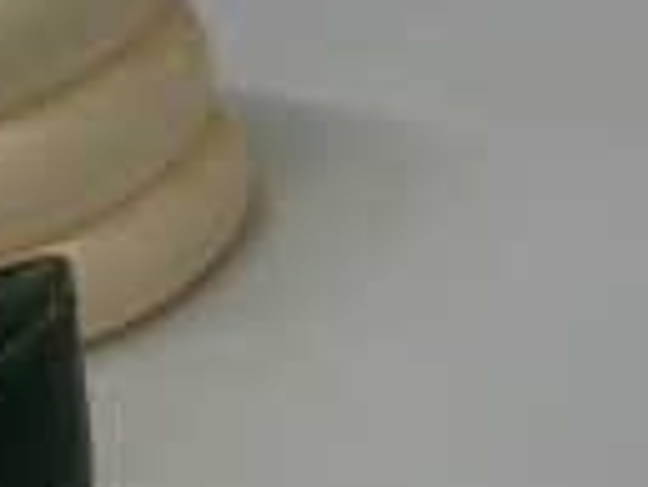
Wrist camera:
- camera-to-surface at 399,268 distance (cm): 27.6
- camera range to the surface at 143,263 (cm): 27.2
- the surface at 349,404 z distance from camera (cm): 24.3
